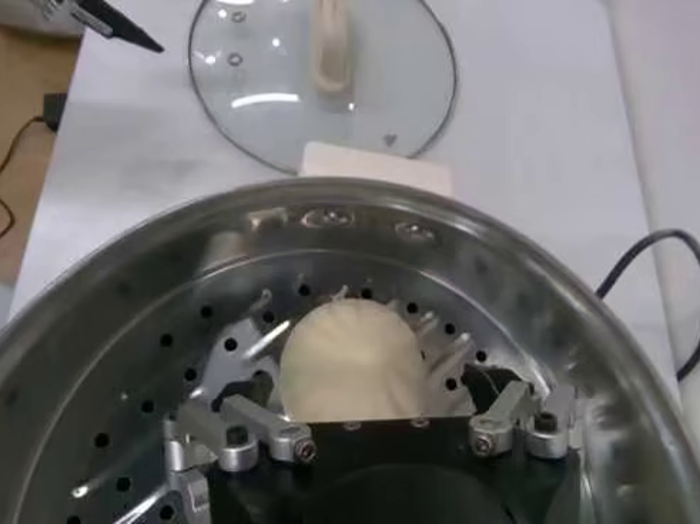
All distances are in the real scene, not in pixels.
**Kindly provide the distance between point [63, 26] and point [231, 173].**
Roughly 126.8 cm.

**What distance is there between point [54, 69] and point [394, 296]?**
It's about 146.9 cm.

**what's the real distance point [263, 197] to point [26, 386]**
The distance is about 12.1 cm.

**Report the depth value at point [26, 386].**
It's about 18.0 cm away.

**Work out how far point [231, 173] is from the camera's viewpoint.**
Maybe 43.8 cm.

